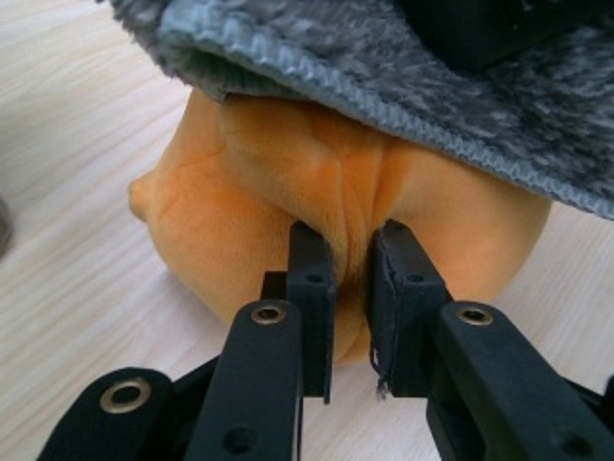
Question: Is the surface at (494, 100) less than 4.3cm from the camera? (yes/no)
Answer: no

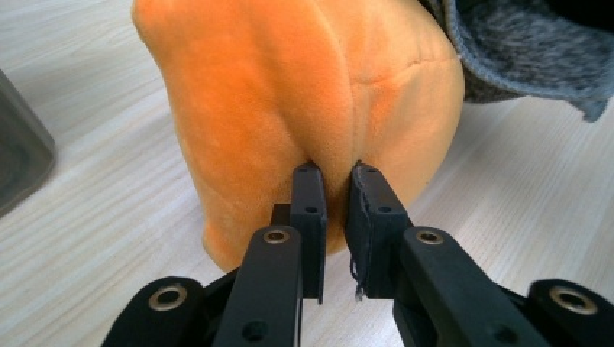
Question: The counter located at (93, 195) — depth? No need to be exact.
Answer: About 17cm from the camera.

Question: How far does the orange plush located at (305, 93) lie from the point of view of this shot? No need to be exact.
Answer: It's about 8cm away.

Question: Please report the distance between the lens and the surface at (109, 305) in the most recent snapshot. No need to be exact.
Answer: 14cm.

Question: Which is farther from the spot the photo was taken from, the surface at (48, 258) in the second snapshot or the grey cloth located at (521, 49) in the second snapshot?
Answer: The surface at (48, 258) in the second snapshot.

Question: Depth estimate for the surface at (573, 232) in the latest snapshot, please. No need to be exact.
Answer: It's 18cm away.

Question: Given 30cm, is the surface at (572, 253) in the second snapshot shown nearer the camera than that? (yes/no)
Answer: yes

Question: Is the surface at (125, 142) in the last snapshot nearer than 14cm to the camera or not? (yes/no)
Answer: no

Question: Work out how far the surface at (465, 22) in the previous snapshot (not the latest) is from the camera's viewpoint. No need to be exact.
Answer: Estimated at 8cm.

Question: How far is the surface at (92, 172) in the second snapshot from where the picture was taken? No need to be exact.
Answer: Roughly 17cm.

